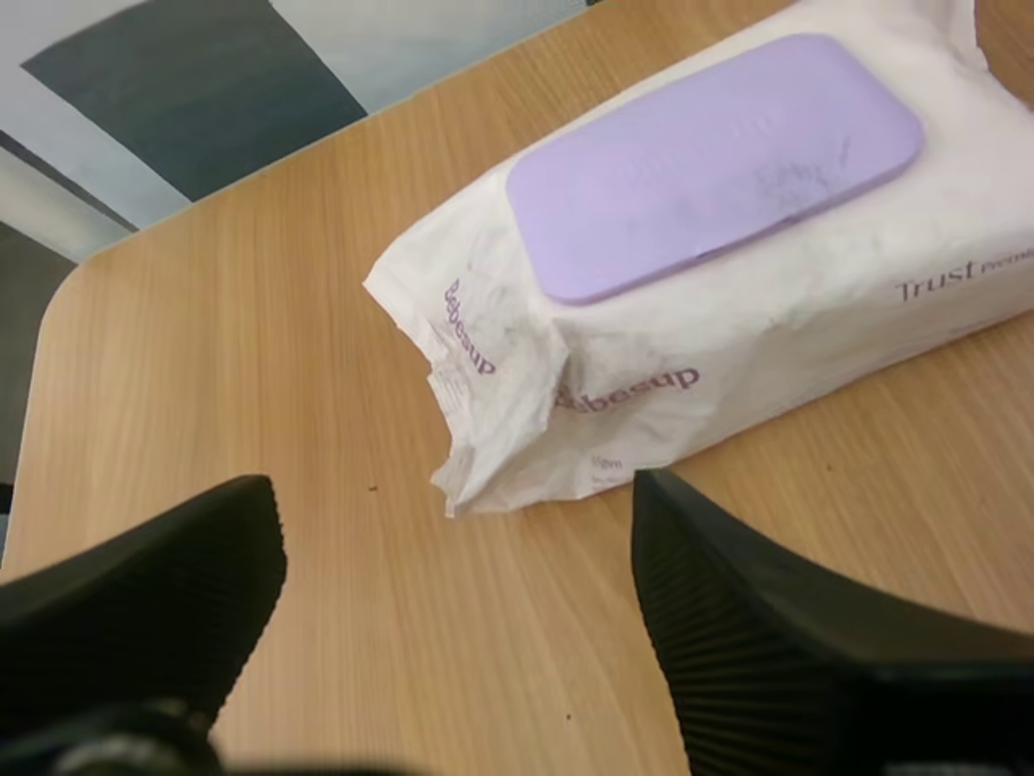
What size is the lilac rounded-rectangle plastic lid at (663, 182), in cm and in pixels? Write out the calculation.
Actual size: about 11.1 cm
Edge pixels: (523, 243), (885, 87)
Size in the image = sqrt((885 - 523)^2 + (243 - 87)^2) = 394 px
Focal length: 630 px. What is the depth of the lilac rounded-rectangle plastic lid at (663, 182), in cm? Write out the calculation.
Distance = focal length * actual size / size in the image = 630 * 11.1 / 394 = 17.7 cm
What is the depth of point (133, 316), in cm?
37.2
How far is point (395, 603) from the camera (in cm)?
24.4
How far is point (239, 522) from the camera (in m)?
0.10
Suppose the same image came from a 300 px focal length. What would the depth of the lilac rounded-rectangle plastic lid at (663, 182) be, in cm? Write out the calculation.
Distance = focal length * actual size / size in the image = 300 * 11.1 / 394 = 8.5 cm
